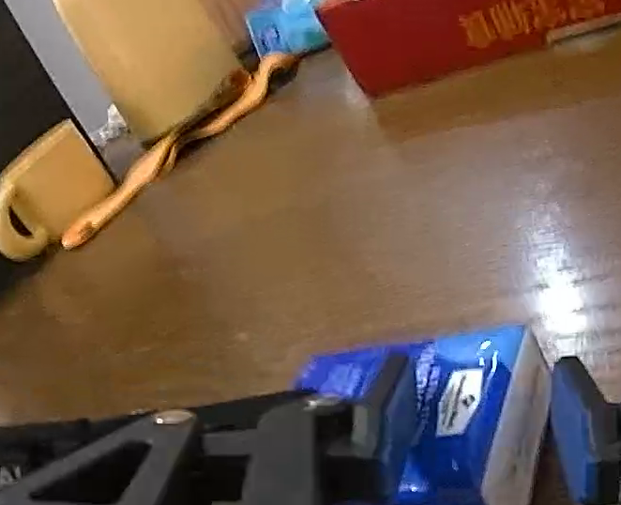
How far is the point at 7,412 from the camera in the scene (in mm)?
384

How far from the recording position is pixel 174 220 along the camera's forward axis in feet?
1.574

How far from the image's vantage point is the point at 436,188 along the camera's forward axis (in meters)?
0.306

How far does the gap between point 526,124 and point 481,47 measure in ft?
0.313

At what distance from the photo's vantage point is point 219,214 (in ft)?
1.427

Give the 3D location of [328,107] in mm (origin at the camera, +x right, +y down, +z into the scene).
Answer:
(11, -100, 482)

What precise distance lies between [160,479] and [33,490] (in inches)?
0.65

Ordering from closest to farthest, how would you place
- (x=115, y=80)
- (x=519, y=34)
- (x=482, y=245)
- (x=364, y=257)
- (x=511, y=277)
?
(x=511, y=277), (x=482, y=245), (x=364, y=257), (x=519, y=34), (x=115, y=80)

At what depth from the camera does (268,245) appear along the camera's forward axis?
35.8 centimetres

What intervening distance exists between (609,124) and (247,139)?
1.044 feet

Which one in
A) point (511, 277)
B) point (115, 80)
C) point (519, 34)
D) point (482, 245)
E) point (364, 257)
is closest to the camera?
point (511, 277)

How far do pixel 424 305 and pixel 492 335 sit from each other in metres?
0.098

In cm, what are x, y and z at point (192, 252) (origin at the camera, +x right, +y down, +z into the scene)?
(-7.0, 0.0, 40.9)

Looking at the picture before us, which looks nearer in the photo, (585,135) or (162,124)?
(585,135)

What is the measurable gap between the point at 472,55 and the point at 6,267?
18.97 inches

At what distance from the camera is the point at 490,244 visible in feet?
0.825

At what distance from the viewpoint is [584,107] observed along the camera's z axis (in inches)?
11.40

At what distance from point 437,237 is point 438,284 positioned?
3.1 centimetres

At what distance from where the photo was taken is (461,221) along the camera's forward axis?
273 mm

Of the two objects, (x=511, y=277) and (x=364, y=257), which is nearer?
(x=511, y=277)

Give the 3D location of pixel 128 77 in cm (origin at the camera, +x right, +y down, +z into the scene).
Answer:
(-19.1, -17.1, 68.0)

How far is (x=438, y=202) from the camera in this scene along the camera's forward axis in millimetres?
296

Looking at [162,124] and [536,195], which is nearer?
[536,195]
